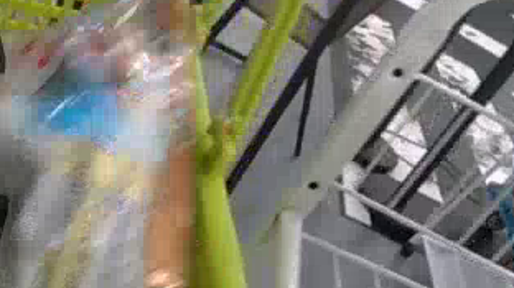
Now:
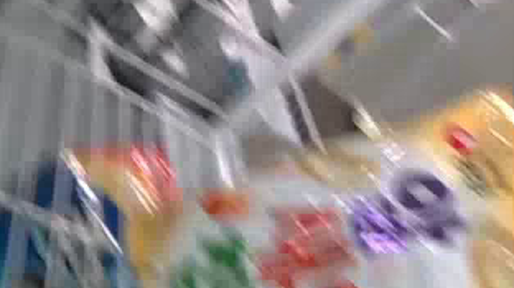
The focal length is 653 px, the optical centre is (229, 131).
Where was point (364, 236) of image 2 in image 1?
out of view
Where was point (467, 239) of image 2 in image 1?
out of view
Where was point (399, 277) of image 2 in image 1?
out of view
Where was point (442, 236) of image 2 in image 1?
out of view
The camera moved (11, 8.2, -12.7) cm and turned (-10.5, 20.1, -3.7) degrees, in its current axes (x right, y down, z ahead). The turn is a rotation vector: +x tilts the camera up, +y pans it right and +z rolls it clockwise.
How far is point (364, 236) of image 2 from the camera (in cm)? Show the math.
Same point in image 1: out of view, so can't triangulate
Estimated depth ≈ 30.4 cm
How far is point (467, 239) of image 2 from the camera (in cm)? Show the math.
Same point in image 1: out of view, so can't triangulate
Estimated depth ≈ 29.1 cm
